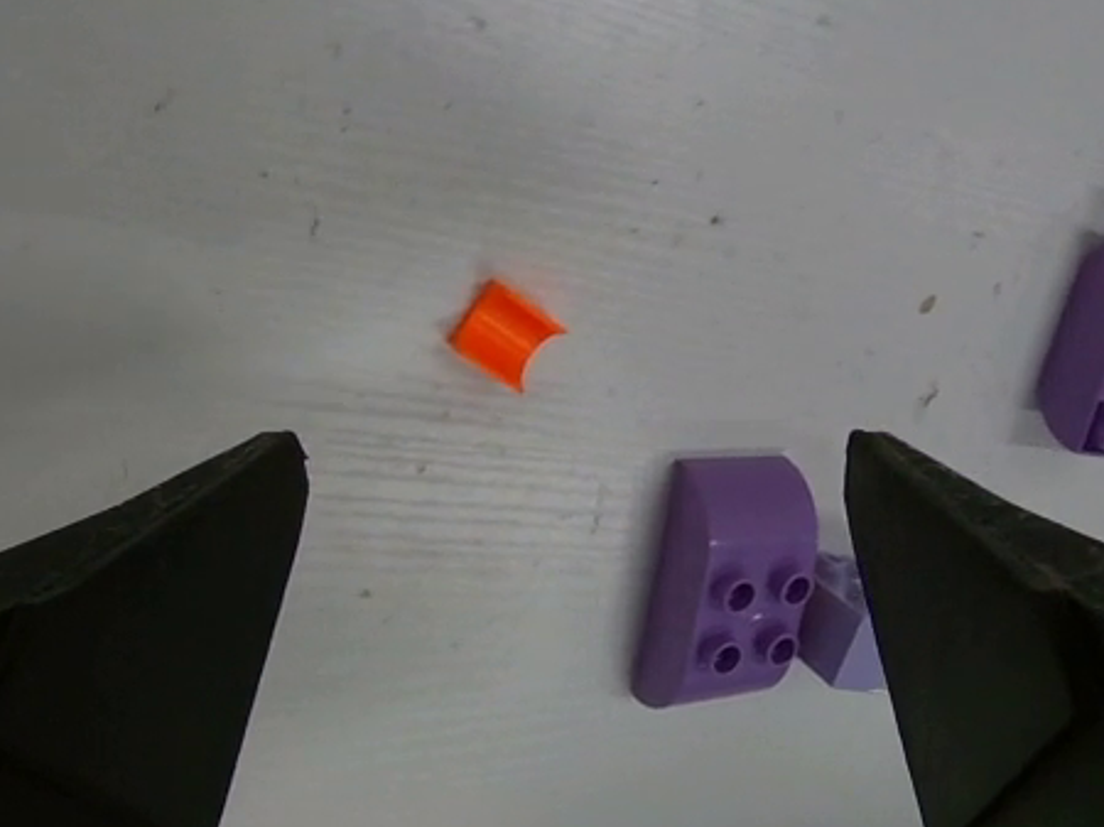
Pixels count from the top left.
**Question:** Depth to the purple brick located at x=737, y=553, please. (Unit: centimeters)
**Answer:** 21.3 centimeters

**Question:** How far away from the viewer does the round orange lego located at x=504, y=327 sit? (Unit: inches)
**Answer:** 7.4 inches

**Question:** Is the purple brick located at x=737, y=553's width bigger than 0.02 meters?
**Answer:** yes

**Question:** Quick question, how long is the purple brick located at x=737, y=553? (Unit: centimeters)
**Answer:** 5.7 centimeters

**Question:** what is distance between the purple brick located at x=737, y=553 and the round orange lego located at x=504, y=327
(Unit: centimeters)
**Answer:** 7.4 centimeters

